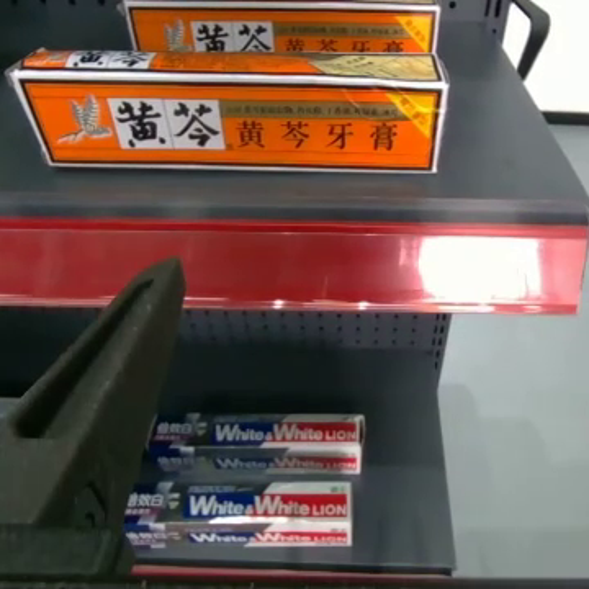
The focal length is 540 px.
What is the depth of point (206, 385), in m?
0.65
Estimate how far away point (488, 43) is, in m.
0.41
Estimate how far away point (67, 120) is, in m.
0.25
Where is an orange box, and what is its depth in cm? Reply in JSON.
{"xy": [128, 108], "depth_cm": 24.3}
